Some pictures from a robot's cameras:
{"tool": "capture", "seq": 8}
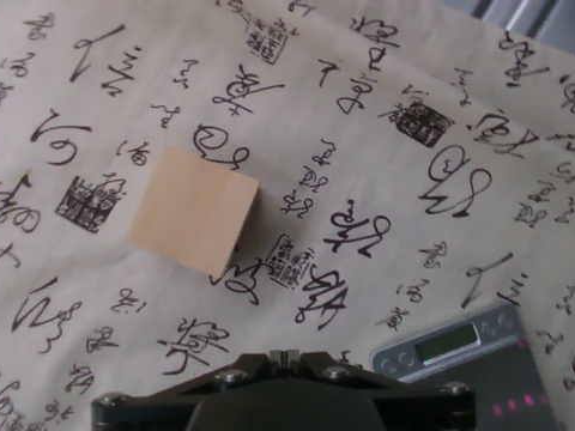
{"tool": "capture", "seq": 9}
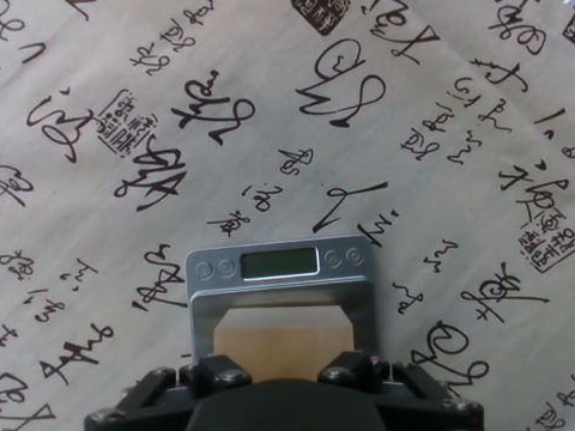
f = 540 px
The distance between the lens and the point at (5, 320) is 30.6 centimetres.
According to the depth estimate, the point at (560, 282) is 30.5 centimetres from the camera.
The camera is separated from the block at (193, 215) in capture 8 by 31.5 centimetres.
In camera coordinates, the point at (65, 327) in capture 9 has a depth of 30.5 centimetres.
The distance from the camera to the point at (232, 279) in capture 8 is 36.8 centimetres.
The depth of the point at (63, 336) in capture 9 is 30.5 centimetres.
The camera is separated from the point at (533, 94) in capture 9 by 31.1 centimetres.
